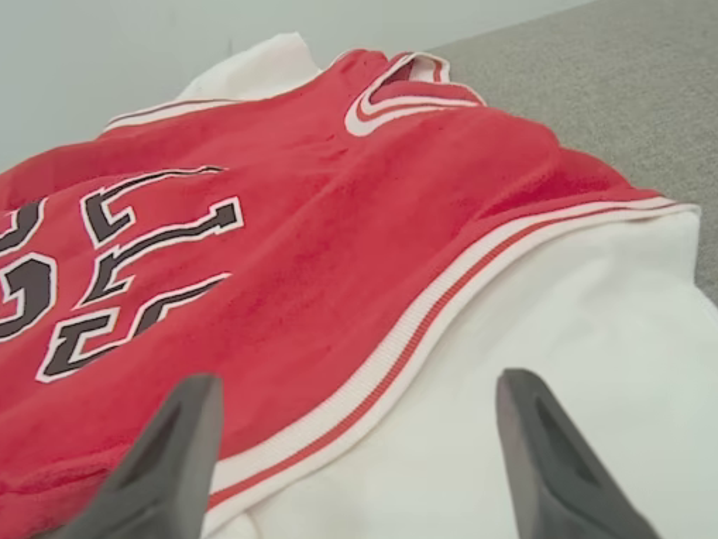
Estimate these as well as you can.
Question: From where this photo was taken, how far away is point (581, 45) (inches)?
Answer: ~14 in

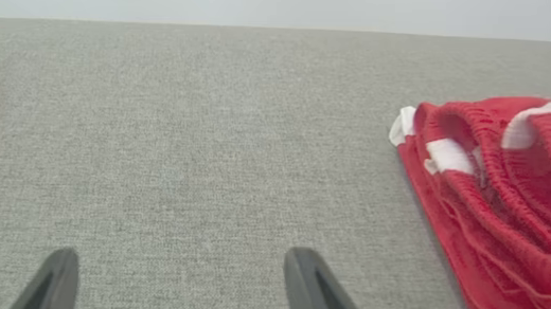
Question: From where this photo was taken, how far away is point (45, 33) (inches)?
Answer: ~15 in

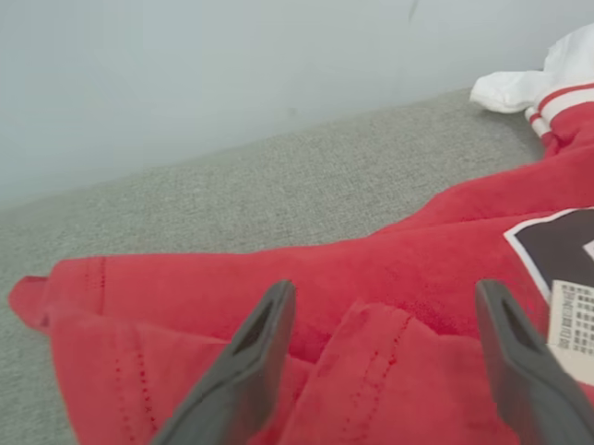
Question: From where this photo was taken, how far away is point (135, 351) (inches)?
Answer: ~5 in

